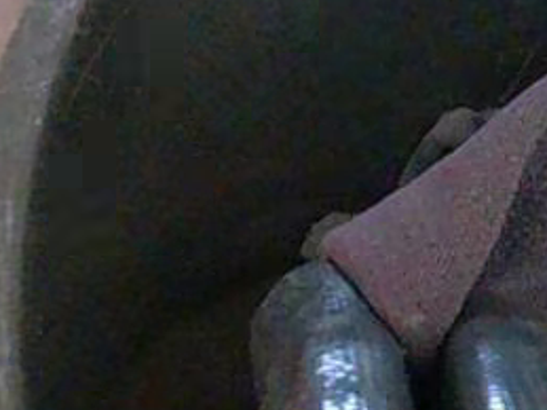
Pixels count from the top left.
How far is it from the point at (134, 58) over to the point at (13, 151) in cm?
roughly 3 cm
So how far away from us is the point at (47, 396) in this picture in cm?
roughly 11 cm
I'd like to know which is nearer the camera: the point at (163, 77) or the point at (535, 392).
the point at (535, 392)
How far into the scene is the point at (13, 151), counting from the camera in cm?
roughly 12 cm
How far is the point at (47, 396) away from the point at (55, 13) in cm?
roughly 6 cm
distance from camera to the point at (55, 13) in cm?
roughly 13 cm
